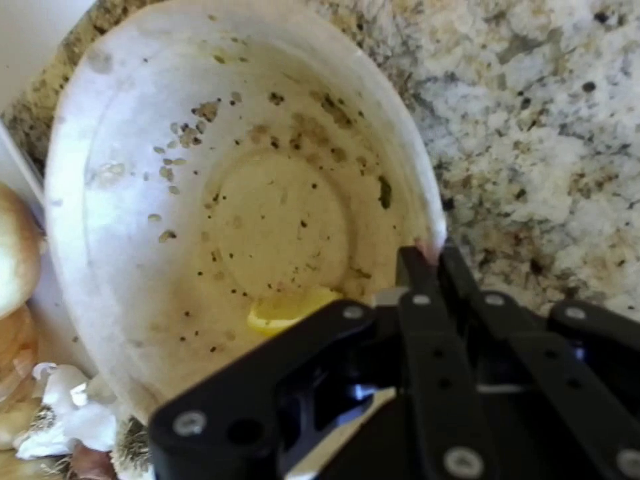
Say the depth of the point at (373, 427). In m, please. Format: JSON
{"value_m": 0.086}

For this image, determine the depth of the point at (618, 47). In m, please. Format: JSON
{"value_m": 0.181}

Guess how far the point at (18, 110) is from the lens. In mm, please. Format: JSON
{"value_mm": 334}

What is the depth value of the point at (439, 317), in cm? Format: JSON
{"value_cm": 11.8}

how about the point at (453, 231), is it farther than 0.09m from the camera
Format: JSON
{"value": true}

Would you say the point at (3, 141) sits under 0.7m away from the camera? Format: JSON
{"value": true}

